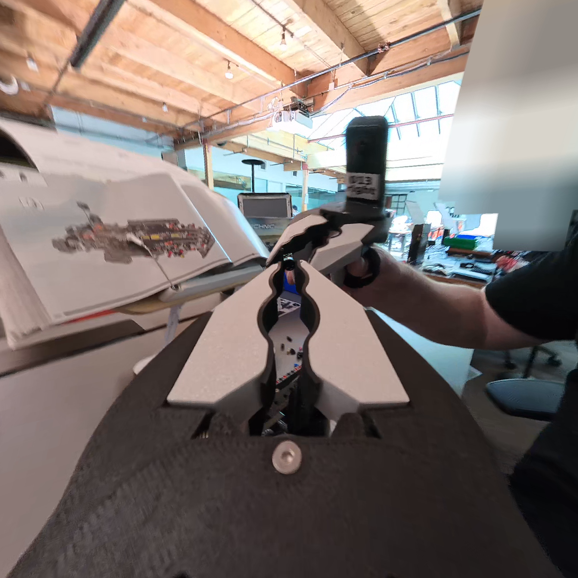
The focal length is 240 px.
**Which is closer: the spot at pixel (111,397), the spot at pixel (127,46)?**
the spot at pixel (111,397)

**Give the depth of the spot at pixel (462,222) relative to the camera. In cm, please.**
402.9cm

**Need depth of the spot at pixel (79,366) from the camera. In cm, please.**
43.6cm

**I'd like the distance from the camera to the spot at pixel (351,32). In cm, please.**
336.9cm

**How big is the depth gap between the spot at pixel (144,193) and the spot at pixel (356,387) in cm?**
30.4cm

**Distance of the spot at pixel (79,366) relative to the spot at pixel (356,387) in cm?**
55.2cm

